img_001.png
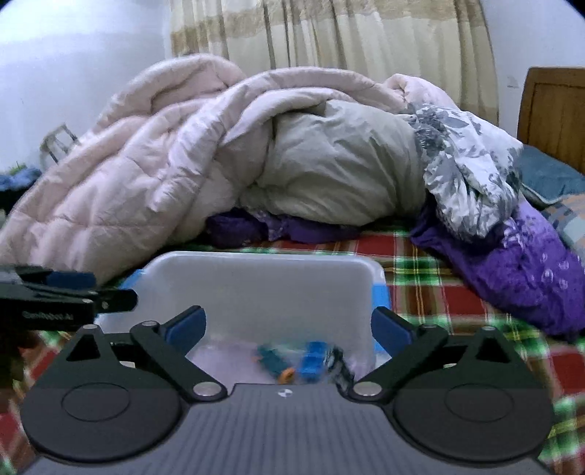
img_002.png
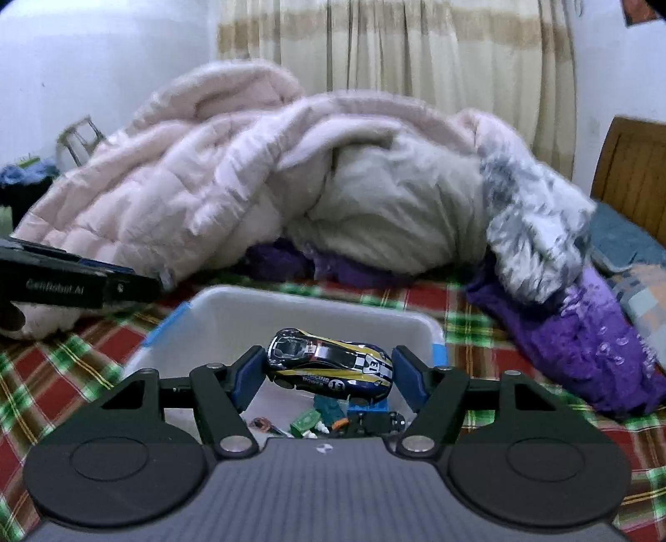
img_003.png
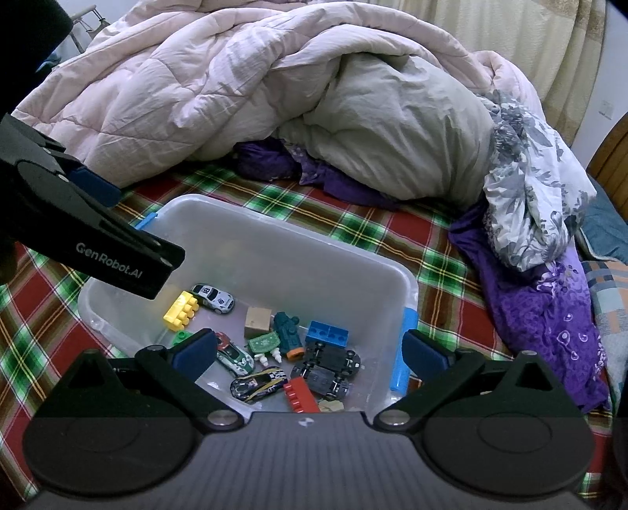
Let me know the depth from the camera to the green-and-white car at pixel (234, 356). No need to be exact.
312 millimetres
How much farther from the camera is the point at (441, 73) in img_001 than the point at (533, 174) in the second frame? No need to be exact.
899 millimetres
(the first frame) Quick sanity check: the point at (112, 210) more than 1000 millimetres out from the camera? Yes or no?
No
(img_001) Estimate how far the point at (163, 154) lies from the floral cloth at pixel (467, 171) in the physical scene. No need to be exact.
617 millimetres
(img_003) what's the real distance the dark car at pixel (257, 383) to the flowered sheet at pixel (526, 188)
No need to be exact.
515 millimetres
